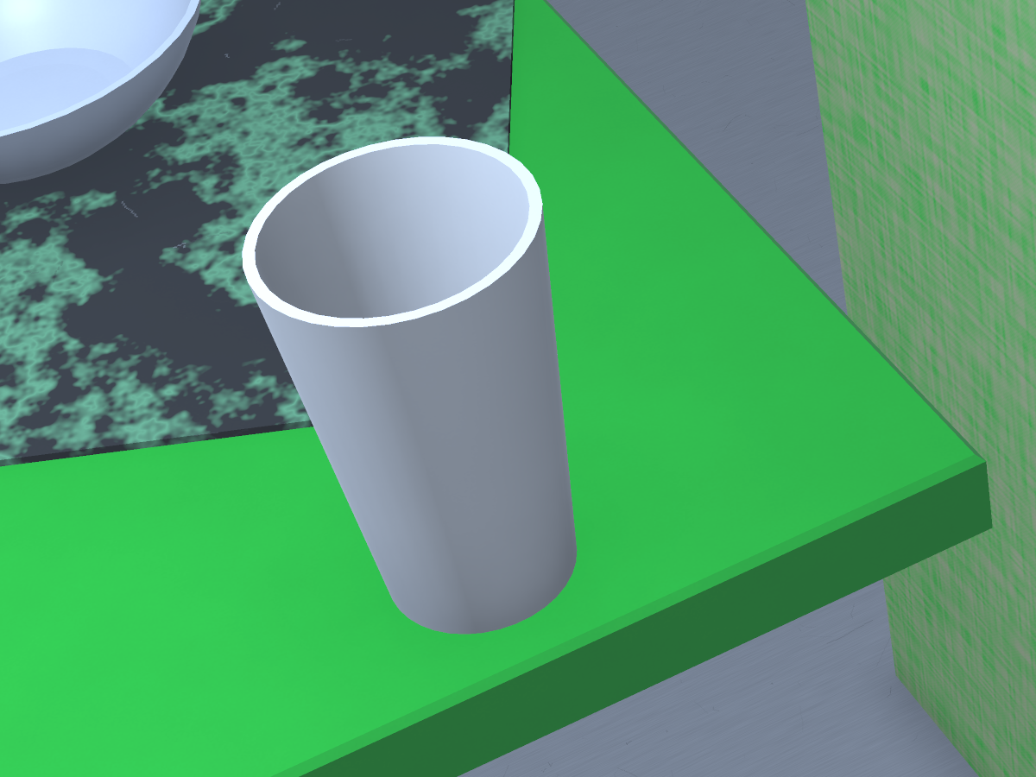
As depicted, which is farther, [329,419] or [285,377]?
[285,377]

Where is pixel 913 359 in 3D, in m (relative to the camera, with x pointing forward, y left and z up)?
(1.481, -0.220, 0.016)

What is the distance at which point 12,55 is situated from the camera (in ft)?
2.945

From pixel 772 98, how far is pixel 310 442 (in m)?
1.587

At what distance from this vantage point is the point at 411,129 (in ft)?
2.721

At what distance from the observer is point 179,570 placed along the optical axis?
699mm

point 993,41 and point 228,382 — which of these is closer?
point 228,382

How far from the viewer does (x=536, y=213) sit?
1.982ft

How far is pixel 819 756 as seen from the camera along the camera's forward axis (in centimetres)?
171.0

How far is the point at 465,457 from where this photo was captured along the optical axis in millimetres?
617

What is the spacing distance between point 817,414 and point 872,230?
0.775 metres

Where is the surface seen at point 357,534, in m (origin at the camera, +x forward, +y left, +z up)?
(0.696, 0.042, -0.038)

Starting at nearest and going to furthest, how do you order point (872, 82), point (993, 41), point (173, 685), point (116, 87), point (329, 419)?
point (329, 419) → point (173, 685) → point (116, 87) → point (993, 41) → point (872, 82)

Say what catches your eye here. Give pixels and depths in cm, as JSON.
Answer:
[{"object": "cup", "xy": [432, 379], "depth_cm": 59.7}]

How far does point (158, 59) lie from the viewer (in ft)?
2.668

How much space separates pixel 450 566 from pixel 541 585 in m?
0.028

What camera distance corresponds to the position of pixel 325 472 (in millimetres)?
718

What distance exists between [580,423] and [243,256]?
135 mm
